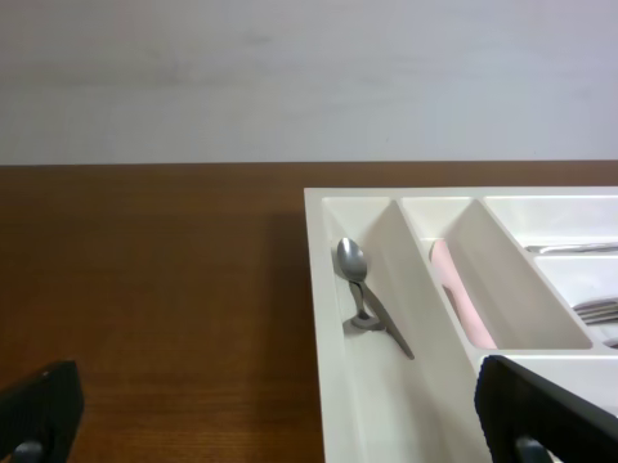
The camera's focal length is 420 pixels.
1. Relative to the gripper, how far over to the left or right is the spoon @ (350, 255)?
To line the gripper up with the spoon @ (350, 255), it needs to move 0.063 m to the right.
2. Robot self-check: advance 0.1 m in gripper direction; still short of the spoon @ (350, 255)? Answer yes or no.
yes
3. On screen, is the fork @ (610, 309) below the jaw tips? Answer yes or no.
No.
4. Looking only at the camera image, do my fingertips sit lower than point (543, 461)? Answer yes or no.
No.
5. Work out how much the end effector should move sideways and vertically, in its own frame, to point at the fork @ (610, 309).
Aligning the claw with the fork @ (610, 309) in the gripper's frame takes 0.261 m to the right and 0.127 m down.
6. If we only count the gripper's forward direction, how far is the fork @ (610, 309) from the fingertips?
For the fingertips to be even with the fork @ (610, 309), the arm must advance 0.198 m.
